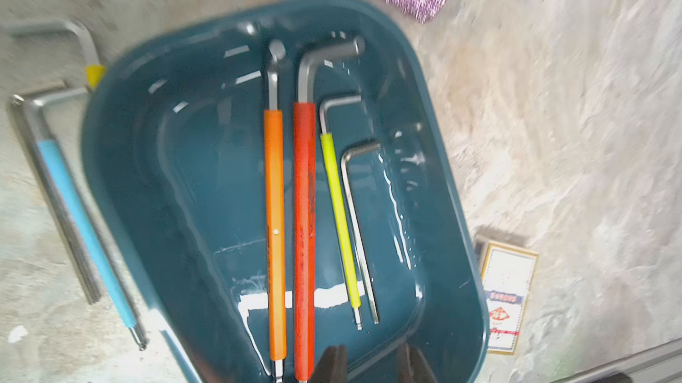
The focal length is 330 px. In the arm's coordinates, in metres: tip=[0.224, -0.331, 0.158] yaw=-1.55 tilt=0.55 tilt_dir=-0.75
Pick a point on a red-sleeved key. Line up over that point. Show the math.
Red-sleeved key: at (303, 238)
Going straight down, the gripper lands at: (298, 225)
Gap right in the image: about 0.004 m
Gap up in the image: about -0.008 m
Image right, in the arm's axes = (cos(yaw), sin(yaw)) = (cos(-1.55), sin(-1.55)) = (0.021, -1.000)
Image up, in the arm's axes = (-sin(yaw), cos(yaw)) = (1.000, 0.021)
Move = gap right * image right + gap up * image up = 0.004 * (0.021, -1.000) + (-0.008) * (1.000, 0.021) = (-0.008, -0.004) m
Goal = tip + move = (0.224, -0.331) + (-0.008, -0.004) = (0.216, -0.335) m
Distance to move = sqrt((-0.008)^2 + (-0.004)^2) = 0.009 m
Lined up already (within 0.02 m)? 0.009 < 0.02, so yes
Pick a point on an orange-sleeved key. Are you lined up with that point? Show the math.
Orange-sleeved key: at (274, 238)
Going straight down, the gripper lands at: (298, 225)
Gap right in the image: about -0.015 m
Gap up in the image: about -0.007 m
Image right, in the arm's axes = (cos(yaw), sin(yaw)) = (cos(-1.55), sin(-1.55)) = (0.021, -1.000)
Image up, in the arm's axes = (-sin(yaw), cos(yaw)) = (1.000, 0.021)
Move = gap right * image right + gap up * image up = -0.015 * (0.021, -1.000) + (-0.007) * (1.000, 0.021) = (-0.007, 0.015) m
Goal = tip + move = (0.224, -0.331) + (-0.007, 0.015) = (0.217, -0.316) m
Distance to move = sqrt((-0.007)^2 + 0.015^2) = 0.017 m
Lined up (within 0.02 m)? 0.017 < 0.02, so yes
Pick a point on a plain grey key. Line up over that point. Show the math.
Plain grey key: at (57, 196)
Going straight down, the gripper lands at: (298, 225)
Gap right in the image: about -0.126 m
Gap up in the image: about 0.027 m
Image right, in the arm's axes = (cos(yaw), sin(yaw)) = (cos(-1.55), sin(-1.55)) = (0.021, -1.000)
Image up, in the arm's axes = (-sin(yaw), cos(yaw)) = (1.000, 0.021)
Move = gap right * image right + gap up * image up = -0.126 * (0.021, -1.000) + 0.027 * (1.000, 0.021) = (0.024, 0.127) m
Goal = tip + move = (0.224, -0.331) + (0.024, 0.127) = (0.248, -0.204) m
Distance to move = sqrt(0.024^2 + 0.127^2) = 0.129 m
Lined up already (within 0.02 m)? 0.129 >= 0.02, so no
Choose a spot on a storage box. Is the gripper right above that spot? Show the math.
Storage box: at (200, 165)
Going straight down, the gripper lands at: (298, 225)
Gap right in the image: about -0.056 m
Gap up in the image: about 0.039 m
Image right, in the arm's axes = (cos(yaw), sin(yaw)) = (cos(-1.55), sin(-1.55)) = (0.021, -1.000)
Image up, in the arm's axes = (-sin(yaw), cos(yaw)) = (1.000, 0.021)
Move = gap right * image right + gap up * image up = -0.056 * (0.021, -1.000) + 0.039 * (1.000, 0.021) = (0.038, 0.057) m
Goal = tip + move = (0.224, -0.331) + (0.038, 0.057) = (0.262, -0.274) m
Distance to move = sqrt(0.038^2 + 0.057^2) = 0.069 m
Lined up (within 0.02 m)? 0.069 >= 0.02, so no
